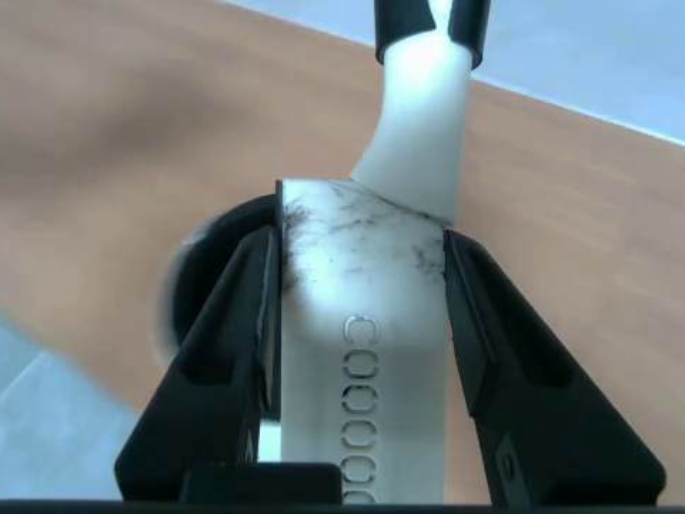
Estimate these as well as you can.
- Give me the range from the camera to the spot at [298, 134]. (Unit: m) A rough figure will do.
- Roughly 0.59 meters.
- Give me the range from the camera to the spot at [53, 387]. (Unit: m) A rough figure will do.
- Roughly 1.22 meters.
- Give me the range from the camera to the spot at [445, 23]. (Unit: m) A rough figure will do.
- Roughly 0.12 meters.
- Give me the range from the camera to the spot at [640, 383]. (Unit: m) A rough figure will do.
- Roughly 0.41 meters.
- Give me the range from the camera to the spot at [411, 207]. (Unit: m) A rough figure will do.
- Roughly 0.12 meters.
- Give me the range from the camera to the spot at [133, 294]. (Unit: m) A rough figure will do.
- Roughly 0.47 meters.
